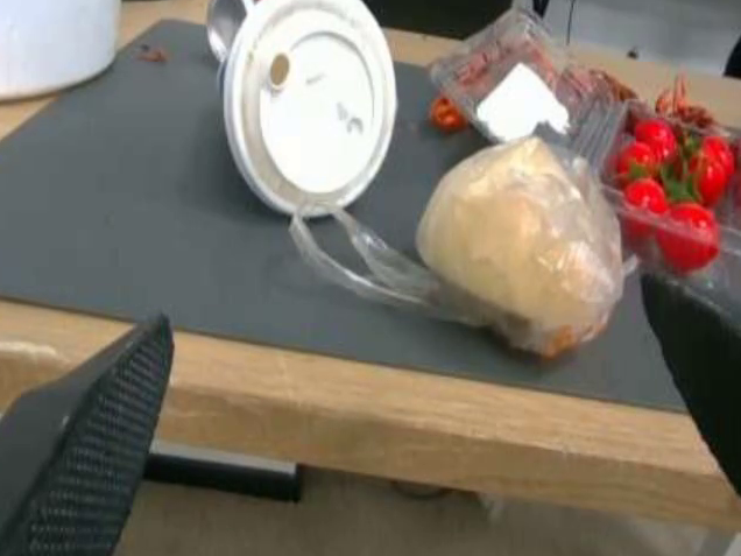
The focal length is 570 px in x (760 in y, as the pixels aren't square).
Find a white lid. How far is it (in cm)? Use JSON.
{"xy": [308, 75], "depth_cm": 27.2}
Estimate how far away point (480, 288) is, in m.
0.22
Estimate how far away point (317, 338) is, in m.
0.23
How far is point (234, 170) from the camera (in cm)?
33.2
